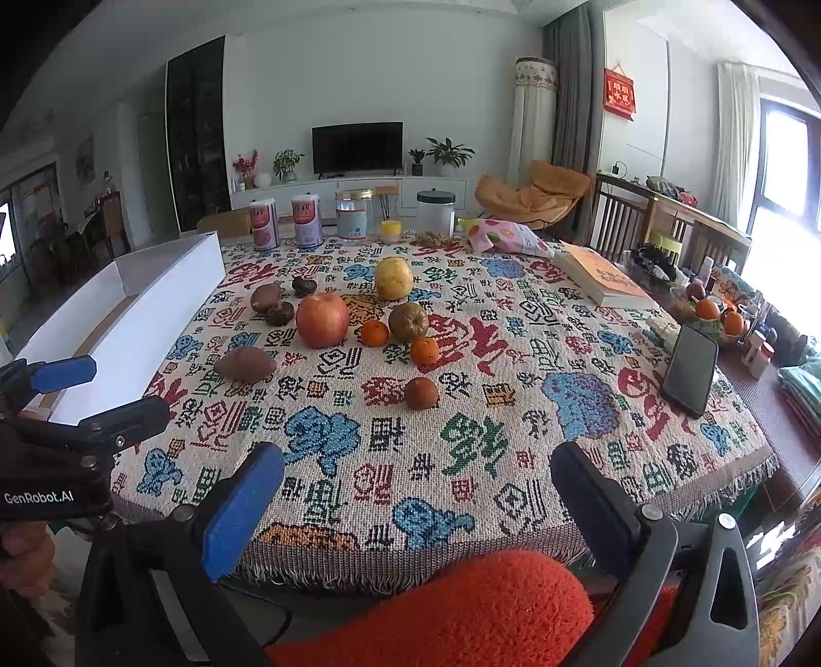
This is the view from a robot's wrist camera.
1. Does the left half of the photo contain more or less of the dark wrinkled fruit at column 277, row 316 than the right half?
more
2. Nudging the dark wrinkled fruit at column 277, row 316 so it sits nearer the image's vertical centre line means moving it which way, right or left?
right
